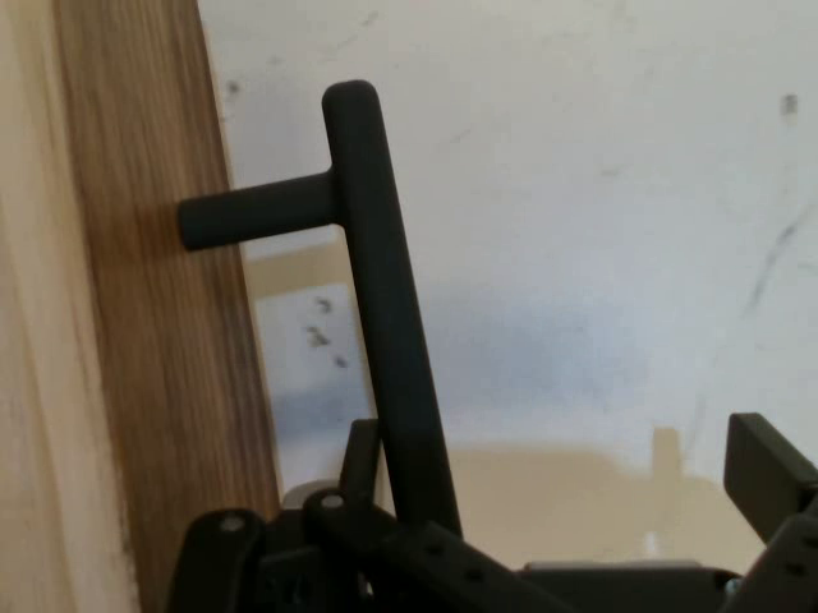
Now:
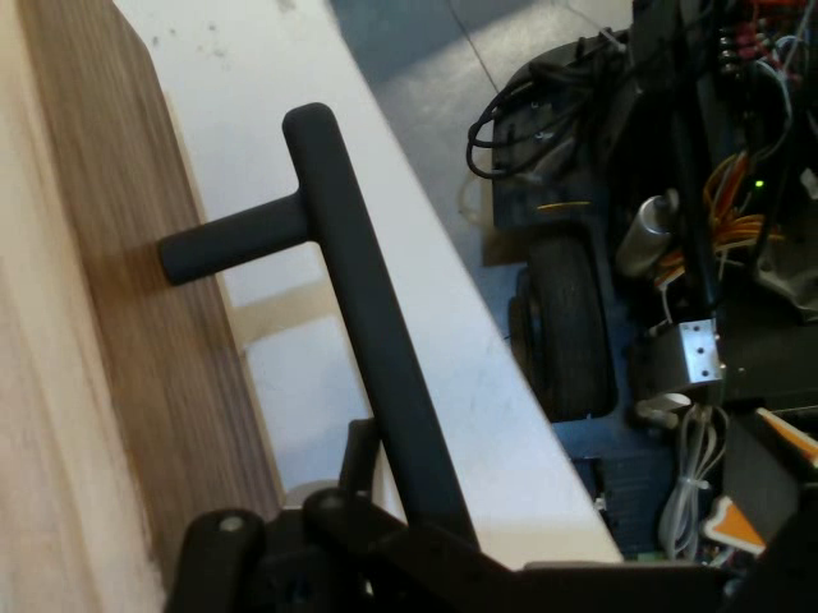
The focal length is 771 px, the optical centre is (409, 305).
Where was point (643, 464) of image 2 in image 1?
out of view
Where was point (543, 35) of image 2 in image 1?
out of view
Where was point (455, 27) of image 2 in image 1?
out of view
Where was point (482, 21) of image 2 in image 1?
out of view
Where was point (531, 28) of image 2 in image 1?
out of view
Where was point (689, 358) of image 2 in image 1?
out of view
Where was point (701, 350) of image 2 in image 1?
out of view
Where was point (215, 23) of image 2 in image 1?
out of view
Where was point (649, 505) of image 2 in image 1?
out of view
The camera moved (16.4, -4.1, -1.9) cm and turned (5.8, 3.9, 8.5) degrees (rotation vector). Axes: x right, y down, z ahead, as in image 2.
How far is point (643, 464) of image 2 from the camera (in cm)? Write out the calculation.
Same point in image 1: out of view, so can't triangulate
Estimated depth ≈ 67.5 cm
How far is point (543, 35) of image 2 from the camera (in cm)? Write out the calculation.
Same point in image 1: out of view, so can't triangulate
Estimated depth ≈ 100.3 cm
